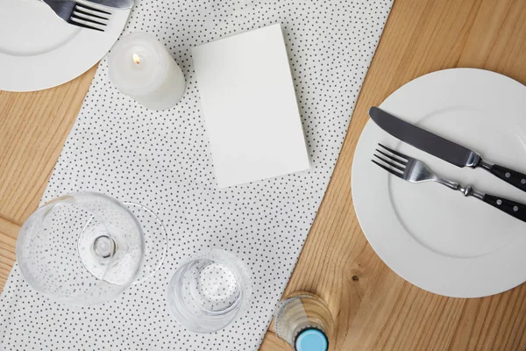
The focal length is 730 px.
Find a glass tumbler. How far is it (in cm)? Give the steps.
Location: (209, 291)
Endpoints: (175, 319), (242, 262)
Apparent size = sqrt((242 - 175)^2 + (319 - 262)^2) = 88 px
True size: about 8.8 cm
Depth = focal length * true size / apparent size = 730 * 8.8 / 88 = 73.0 cm
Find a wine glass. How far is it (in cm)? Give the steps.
Location: (89, 247)
Endpoints: (17, 255), (165, 238)
Apparent size = sqrt((165 - 17)^2 + (255 - 238)^2) = 149 px
True size: about 14.1 cm
Depth = focal length * true size / apparent size = 730 * 14.1 / 149 = 69.1 cm
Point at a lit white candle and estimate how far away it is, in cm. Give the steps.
Location: (145, 71)
Endpoints: (117, 43), (176, 102)
Apparent size = sqrt((176 - 117)^2 + (102 - 43)^2) = 83 px
True size: about 7.9 cm
Depth = focal length * true size / apparent size = 730 * 7.9 / 83 = 69.5 cm
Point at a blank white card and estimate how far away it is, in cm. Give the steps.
Location: (250, 106)
Endpoints: (238, 36), (264, 178)
Apparent size = sqrt((264 - 238)^2 + (178 - 36)^2) = 144 px
True size: about 14.4 cm
Depth = focal length * true size / apparent size = 730 * 14.4 / 144 = 73.0 cm
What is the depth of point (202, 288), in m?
0.731
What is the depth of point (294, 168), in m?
0.726
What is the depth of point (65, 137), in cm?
74.9
